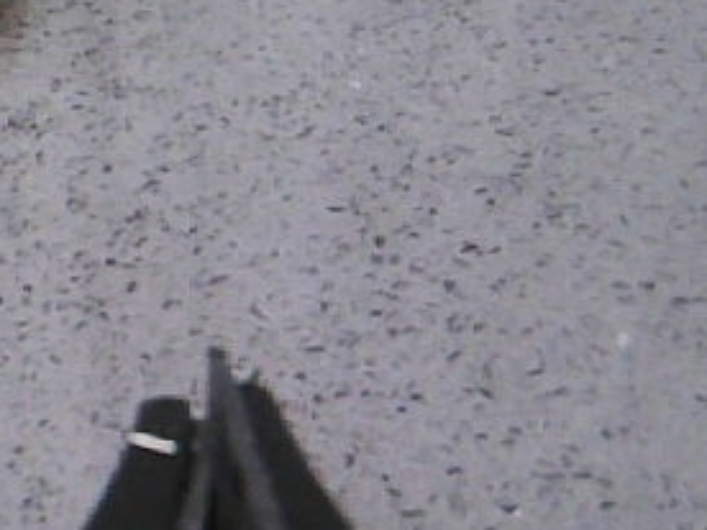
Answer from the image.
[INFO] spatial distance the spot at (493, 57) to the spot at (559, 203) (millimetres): 49
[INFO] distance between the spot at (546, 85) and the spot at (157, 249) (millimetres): 93
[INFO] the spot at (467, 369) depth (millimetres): 196
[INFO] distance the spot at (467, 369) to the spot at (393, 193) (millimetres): 43
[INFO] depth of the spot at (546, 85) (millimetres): 258
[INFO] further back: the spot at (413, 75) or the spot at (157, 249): spot at (413, 75)
